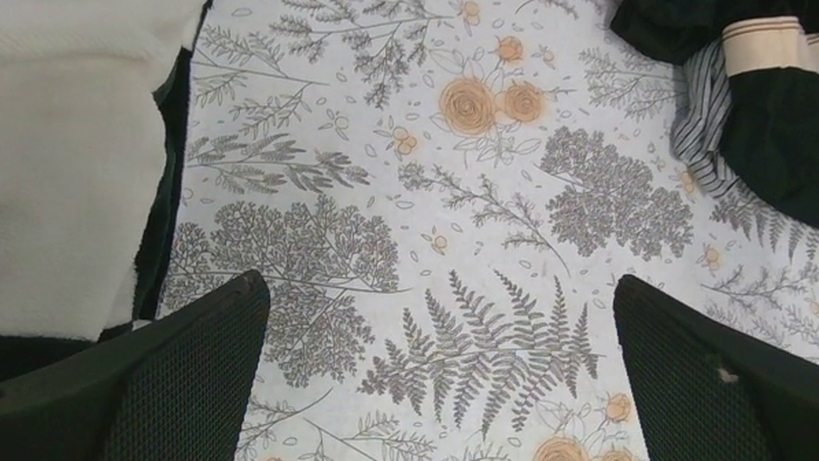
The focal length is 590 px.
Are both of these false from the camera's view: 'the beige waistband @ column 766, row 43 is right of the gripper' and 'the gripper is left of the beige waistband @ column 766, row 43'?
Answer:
no
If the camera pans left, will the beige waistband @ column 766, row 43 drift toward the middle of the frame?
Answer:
no
